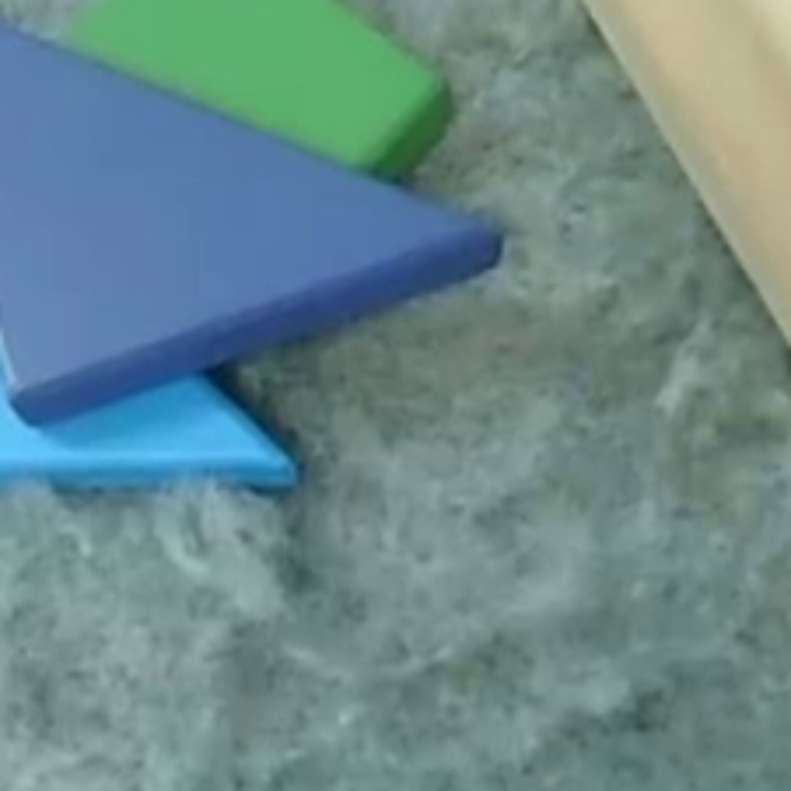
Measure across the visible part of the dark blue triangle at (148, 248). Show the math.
Real size: about 3.0 cm
Edges: (81, 412), (206, 108)
Apparent size = sqrt((206 - 81)^2 + (412 - 108)^2) = 329 px
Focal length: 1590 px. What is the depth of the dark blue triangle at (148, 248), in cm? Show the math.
Distance from the camera = focal length * real size / apparent size = 1590 * 3.0 / 329 = 14.5 cm
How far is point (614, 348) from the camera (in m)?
0.15
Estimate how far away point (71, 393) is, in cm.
14.3
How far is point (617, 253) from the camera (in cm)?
15.2
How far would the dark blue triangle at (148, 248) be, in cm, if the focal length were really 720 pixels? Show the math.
Distance from the camera = focal length * real size / apparent size = 720 * 3.0 / 329 = 6.6 cm
